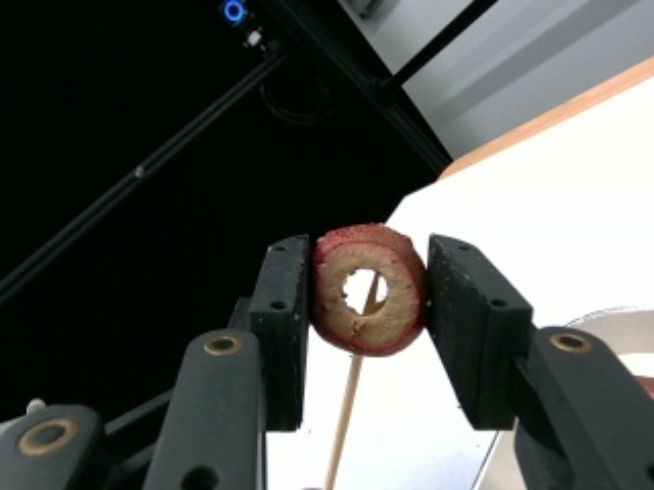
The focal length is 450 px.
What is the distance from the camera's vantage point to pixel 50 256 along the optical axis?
1.063 metres

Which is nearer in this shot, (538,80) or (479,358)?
(479,358)

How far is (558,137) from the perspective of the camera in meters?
0.368

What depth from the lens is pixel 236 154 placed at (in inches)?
53.06

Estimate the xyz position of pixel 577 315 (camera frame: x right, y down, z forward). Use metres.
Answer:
(0.117, 0.033, 0.206)

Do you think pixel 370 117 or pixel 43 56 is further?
pixel 370 117

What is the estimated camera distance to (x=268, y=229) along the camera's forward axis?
1369 mm

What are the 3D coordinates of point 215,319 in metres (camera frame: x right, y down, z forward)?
(-0.315, 0.211, 1.258)

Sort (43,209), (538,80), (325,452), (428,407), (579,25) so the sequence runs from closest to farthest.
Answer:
1. (428,407)
2. (325,452)
3. (43,209)
4. (579,25)
5. (538,80)

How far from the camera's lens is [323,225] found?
145.8cm

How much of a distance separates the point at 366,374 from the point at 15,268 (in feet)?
3.456

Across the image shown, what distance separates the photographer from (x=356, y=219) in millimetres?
1515

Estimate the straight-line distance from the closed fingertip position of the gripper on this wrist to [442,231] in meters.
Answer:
0.319

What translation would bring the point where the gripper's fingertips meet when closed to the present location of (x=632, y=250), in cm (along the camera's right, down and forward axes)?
(13.7, -0.4, 9.8)

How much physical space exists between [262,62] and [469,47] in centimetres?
68.8

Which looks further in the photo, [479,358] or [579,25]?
[579,25]

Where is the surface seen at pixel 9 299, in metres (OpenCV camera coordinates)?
(-0.725, 0.124, 1.012)

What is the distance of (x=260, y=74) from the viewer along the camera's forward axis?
4.607 feet

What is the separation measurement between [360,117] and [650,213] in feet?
4.430

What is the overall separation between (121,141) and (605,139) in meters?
1.182

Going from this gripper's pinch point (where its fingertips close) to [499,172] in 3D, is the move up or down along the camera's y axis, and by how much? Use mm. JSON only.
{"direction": "up", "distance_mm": 74}

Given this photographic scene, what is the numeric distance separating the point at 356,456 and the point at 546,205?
0.677 ft

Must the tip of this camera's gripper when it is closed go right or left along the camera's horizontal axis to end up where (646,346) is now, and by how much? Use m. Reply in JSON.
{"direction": "right", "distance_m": 0.108}

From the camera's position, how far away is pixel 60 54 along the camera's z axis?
1154mm

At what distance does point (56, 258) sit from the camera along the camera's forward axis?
106.8 centimetres

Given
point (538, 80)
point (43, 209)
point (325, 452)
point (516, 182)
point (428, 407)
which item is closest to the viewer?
point (428, 407)

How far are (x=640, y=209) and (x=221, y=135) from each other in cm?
124.4
